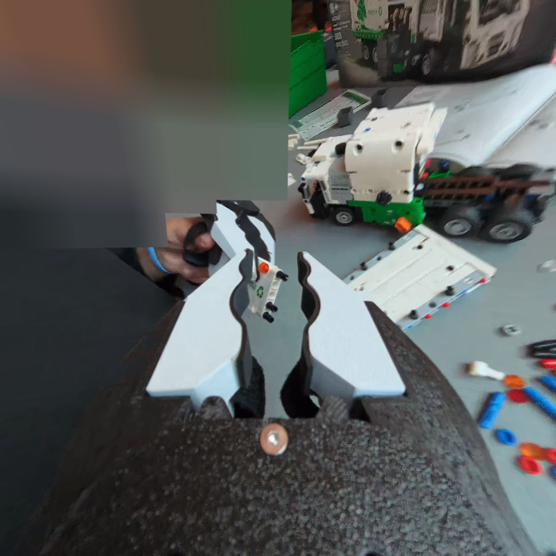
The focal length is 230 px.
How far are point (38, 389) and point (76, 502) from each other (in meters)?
0.15

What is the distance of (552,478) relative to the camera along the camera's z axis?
0.12 metres

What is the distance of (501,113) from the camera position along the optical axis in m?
0.26

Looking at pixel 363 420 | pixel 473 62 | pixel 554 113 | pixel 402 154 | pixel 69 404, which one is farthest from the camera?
pixel 473 62

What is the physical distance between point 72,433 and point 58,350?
0.06 meters

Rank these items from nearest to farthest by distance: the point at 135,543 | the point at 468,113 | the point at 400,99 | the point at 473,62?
the point at 135,543, the point at 468,113, the point at 473,62, the point at 400,99

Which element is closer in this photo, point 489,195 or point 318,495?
point 318,495

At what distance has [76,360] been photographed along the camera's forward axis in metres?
0.17

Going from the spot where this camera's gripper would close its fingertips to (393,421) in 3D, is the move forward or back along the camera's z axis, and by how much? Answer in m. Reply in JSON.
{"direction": "back", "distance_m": 0.096}

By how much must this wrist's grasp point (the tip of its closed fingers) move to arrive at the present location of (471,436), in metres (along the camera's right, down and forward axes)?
(0.045, 0.052, -0.099)

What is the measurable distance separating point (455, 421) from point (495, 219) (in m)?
0.20

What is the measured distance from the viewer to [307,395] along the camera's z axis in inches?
7.51

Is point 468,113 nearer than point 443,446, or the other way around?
point 443,446

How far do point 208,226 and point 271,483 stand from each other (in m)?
0.20

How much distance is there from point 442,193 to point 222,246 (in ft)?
0.69

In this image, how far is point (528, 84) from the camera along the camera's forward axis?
26.8 centimetres

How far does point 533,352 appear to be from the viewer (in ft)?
0.50

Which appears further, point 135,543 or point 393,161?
point 393,161

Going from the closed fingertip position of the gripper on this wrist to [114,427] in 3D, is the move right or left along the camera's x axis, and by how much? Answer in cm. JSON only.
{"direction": "left", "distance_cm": 3.8}

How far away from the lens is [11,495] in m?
0.12

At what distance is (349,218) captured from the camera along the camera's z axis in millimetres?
273

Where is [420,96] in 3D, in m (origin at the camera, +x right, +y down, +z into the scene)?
(0.226, -0.288, 0.371)

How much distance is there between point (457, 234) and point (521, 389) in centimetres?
13.2

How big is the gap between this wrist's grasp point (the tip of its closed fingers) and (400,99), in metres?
0.43

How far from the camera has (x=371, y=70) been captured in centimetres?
44.8

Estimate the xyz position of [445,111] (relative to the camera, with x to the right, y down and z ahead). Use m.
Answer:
(0.139, -0.138, 0.194)

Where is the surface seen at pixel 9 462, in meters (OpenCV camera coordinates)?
(-0.141, 0.097, 0.123)
